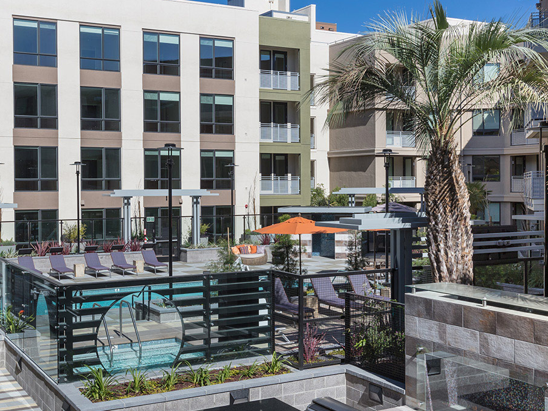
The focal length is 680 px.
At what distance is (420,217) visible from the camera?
11.3 m

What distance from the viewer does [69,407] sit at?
8.38 metres

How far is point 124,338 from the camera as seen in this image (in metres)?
9.13

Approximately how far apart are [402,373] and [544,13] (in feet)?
87.6

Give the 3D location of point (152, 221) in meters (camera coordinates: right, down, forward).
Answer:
(-6.00, 0.80, 33.66)

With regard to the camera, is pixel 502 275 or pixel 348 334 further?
pixel 502 275

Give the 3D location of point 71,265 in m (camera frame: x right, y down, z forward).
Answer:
(-7.68, 2.30, 25.74)

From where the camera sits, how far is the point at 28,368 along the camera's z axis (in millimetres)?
10209

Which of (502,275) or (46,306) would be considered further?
(502,275)

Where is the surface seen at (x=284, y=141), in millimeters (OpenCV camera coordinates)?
(613, -3563, 38214)

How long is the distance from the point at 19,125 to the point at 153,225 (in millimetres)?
7776

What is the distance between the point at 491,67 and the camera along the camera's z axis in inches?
517

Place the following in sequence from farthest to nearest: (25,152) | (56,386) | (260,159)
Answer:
(260,159)
(25,152)
(56,386)

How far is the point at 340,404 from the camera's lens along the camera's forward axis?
19.4ft

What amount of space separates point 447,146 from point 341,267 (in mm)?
15723

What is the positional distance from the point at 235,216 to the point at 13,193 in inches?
417

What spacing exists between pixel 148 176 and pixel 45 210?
17.2 feet

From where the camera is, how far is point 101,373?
879 cm

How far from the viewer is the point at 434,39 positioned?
11.1 m

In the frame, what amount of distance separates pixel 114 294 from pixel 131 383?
121cm

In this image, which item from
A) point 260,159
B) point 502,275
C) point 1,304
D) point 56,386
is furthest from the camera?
point 260,159

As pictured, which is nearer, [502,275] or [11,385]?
[11,385]

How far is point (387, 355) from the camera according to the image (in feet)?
31.5
